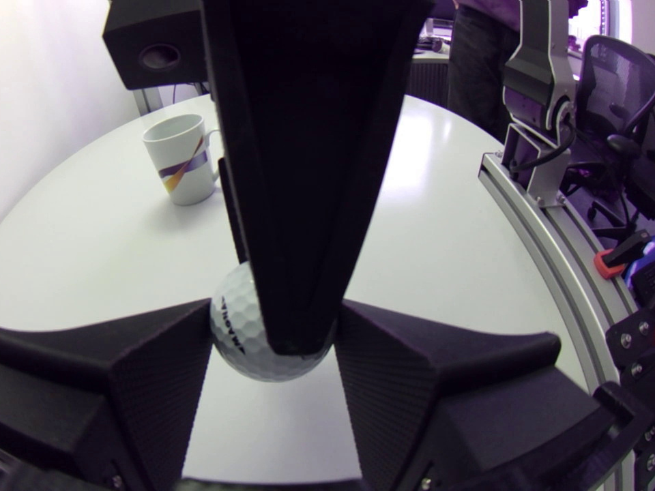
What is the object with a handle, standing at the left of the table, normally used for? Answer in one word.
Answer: Drinking
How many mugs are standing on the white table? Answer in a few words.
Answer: Just one mug.
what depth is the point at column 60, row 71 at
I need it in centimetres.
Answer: 50.6 cm.
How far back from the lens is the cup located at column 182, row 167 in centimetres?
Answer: 32.4 cm.
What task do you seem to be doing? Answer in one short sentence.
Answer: I seem to be picking up or moving a golf ball with the gripper.
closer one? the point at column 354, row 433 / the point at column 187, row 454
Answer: The point at column 354, row 433.
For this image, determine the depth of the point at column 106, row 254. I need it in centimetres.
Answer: 30.3 cm.
